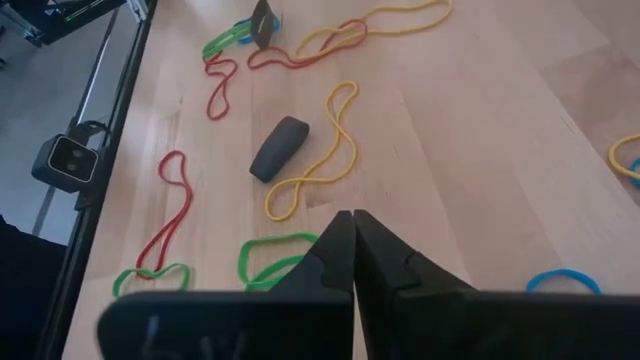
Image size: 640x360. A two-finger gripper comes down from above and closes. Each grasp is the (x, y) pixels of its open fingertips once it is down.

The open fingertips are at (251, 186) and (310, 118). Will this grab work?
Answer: Yes

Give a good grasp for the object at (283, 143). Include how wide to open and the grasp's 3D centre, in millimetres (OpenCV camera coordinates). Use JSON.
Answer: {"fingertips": [[262, 136], [303, 168]], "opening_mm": 60, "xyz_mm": [-30, -23, 279]}

